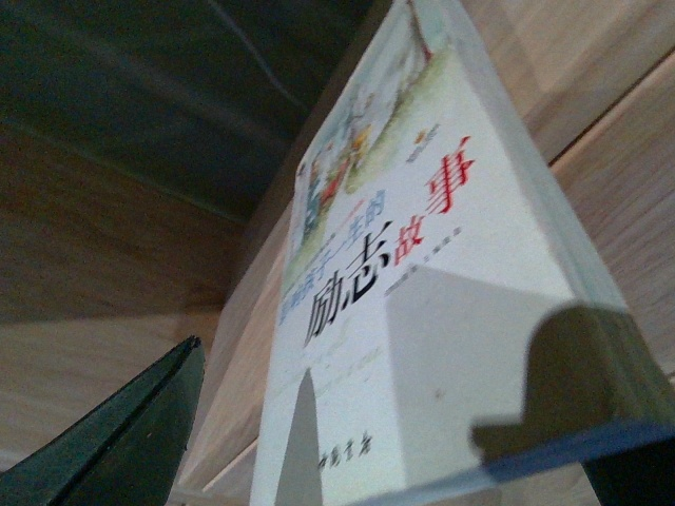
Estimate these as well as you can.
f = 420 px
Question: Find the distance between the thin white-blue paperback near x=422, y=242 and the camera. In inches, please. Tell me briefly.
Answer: Approximately 4.2in.

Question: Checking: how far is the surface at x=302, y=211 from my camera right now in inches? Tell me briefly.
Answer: 8.9in.

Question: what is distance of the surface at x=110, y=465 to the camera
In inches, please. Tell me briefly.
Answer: Looks like 2.6in.

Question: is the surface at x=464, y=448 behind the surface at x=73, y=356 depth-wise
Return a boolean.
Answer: false

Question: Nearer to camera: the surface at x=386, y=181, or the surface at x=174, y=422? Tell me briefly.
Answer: The surface at x=174, y=422, I think.

